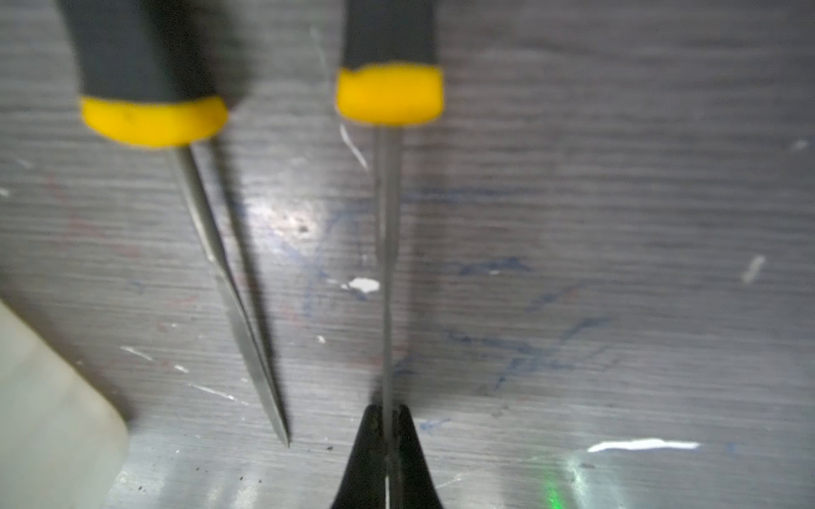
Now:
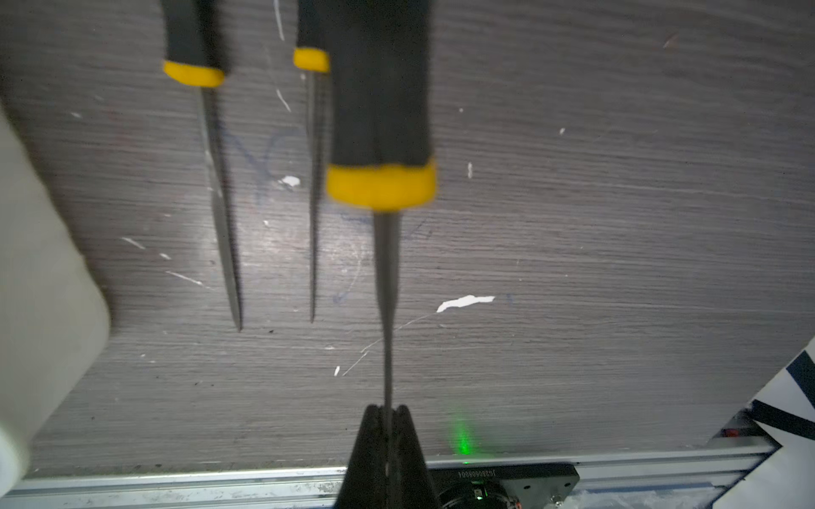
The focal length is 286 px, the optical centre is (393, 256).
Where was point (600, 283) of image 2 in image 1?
out of view
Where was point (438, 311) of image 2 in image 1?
[590, 450]
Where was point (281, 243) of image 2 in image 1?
[344, 363]
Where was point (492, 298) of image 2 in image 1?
[695, 445]
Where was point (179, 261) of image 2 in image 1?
[201, 375]
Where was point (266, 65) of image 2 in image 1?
[316, 72]
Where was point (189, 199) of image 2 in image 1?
[199, 306]
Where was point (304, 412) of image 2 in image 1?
out of view
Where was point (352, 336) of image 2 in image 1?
[443, 462]
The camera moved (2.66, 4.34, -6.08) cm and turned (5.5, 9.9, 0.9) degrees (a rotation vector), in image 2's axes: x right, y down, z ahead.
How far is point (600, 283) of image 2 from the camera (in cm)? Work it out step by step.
In image 1: out of view, so can't triangulate
Depth: about 16.5 cm
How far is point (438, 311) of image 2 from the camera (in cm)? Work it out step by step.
In image 1: (590, 450)
Lens distortion: small, but non-square pixels can throw off triangulation
Depth: about 16.6 cm
